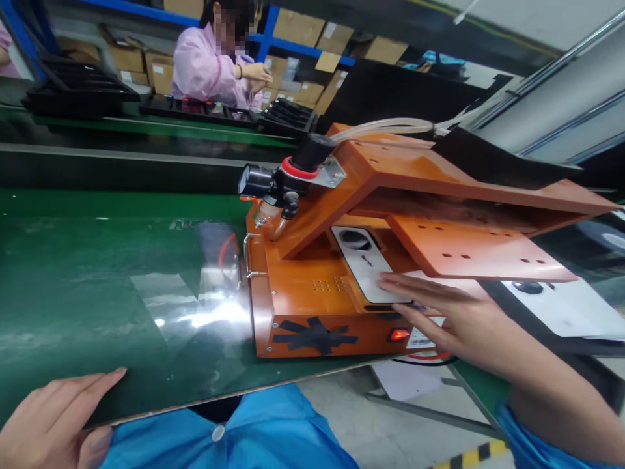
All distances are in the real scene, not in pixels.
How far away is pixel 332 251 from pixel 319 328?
0.15 m

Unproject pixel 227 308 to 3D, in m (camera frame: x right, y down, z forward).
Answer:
(-0.134, 0.162, 0.312)

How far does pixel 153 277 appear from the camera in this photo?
0.28 meters

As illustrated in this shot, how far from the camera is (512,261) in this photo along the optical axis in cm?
26.2

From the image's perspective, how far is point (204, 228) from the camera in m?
0.40

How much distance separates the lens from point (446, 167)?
23.7 centimetres

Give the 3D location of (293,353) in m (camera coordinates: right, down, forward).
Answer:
(-0.026, 0.205, 0.273)

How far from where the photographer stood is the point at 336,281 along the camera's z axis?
1.074 feet

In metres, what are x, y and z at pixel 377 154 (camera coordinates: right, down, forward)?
(0.049, -0.089, 0.205)

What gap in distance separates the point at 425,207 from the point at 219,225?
348 millimetres

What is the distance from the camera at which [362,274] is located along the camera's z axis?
34.5 cm

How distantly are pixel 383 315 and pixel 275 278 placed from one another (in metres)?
0.16

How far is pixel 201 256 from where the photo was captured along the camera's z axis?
353mm

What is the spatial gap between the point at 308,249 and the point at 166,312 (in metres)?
0.26

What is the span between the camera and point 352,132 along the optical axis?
0.657ft

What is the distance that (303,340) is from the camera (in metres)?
0.27

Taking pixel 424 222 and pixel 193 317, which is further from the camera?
pixel 193 317

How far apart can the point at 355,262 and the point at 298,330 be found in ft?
0.52

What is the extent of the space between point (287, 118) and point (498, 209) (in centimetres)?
93.7
